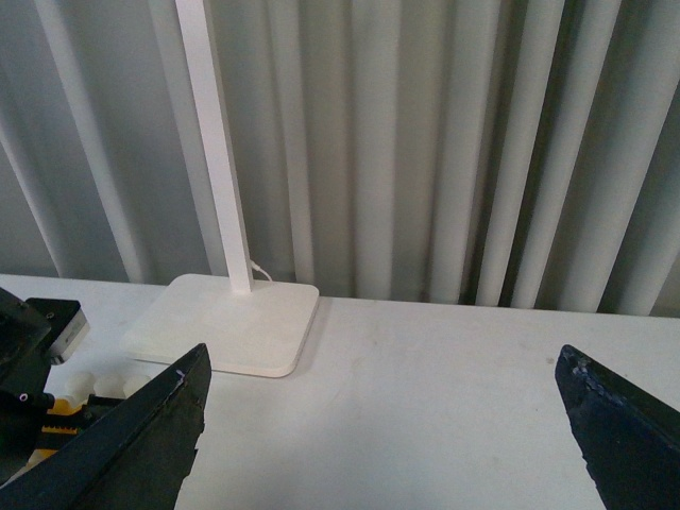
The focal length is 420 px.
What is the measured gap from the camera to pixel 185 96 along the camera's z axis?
518mm

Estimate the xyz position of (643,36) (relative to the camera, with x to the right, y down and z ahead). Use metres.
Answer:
(0.297, -0.219, 0.411)

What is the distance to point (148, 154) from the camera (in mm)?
594

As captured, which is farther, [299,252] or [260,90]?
[299,252]

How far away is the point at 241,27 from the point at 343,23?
122 mm

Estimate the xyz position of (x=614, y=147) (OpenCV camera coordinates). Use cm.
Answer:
(30.2, -12.5, 46.2)

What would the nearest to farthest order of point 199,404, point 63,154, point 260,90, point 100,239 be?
point 199,404 < point 260,90 < point 63,154 < point 100,239

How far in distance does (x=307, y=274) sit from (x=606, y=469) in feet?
1.827

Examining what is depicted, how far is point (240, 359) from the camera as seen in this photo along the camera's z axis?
18.33 inches

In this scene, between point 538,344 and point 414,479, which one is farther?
point 538,344

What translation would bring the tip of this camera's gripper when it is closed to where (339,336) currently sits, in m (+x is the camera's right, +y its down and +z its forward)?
(-0.009, 0.072, 0.425)

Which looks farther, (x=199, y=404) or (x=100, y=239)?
(x=100, y=239)

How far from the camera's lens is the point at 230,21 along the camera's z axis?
493 mm

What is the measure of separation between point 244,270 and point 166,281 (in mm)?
238

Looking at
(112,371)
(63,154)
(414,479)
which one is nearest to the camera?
(414,479)

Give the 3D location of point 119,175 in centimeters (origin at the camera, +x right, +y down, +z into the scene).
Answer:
(-31.6, -12.1, 60.2)

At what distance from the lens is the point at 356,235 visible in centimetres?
59.0

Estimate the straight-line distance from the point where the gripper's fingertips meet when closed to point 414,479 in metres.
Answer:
0.311

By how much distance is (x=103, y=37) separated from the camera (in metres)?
0.518

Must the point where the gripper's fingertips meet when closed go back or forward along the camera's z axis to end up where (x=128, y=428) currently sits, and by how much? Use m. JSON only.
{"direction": "back", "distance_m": 0.030}

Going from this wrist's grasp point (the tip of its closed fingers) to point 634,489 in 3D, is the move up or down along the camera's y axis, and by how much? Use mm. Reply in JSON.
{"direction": "down", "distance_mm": 20}

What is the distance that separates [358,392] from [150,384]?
0.383 metres

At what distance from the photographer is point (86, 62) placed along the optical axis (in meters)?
0.524

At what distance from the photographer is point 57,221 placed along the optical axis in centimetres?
66.2

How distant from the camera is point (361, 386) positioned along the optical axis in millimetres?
452

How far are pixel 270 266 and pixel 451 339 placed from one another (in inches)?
11.78

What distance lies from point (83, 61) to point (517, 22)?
511 millimetres
